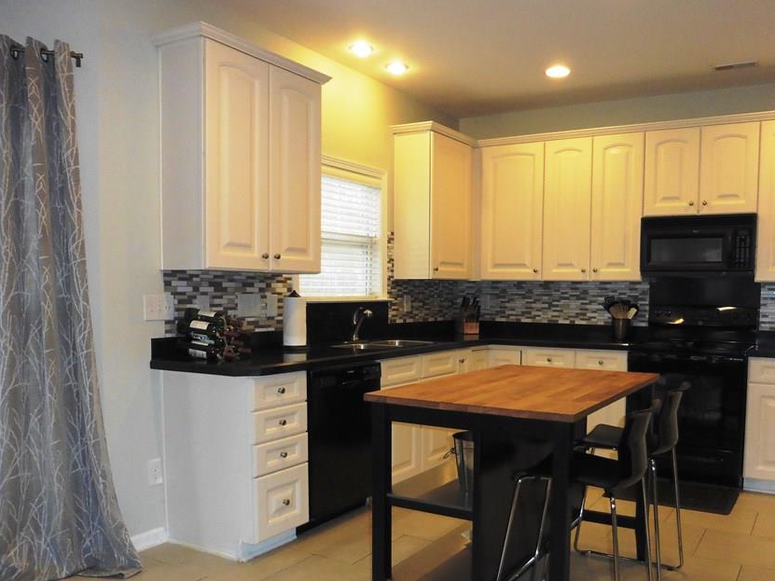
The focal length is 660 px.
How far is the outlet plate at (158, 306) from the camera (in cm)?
324.9
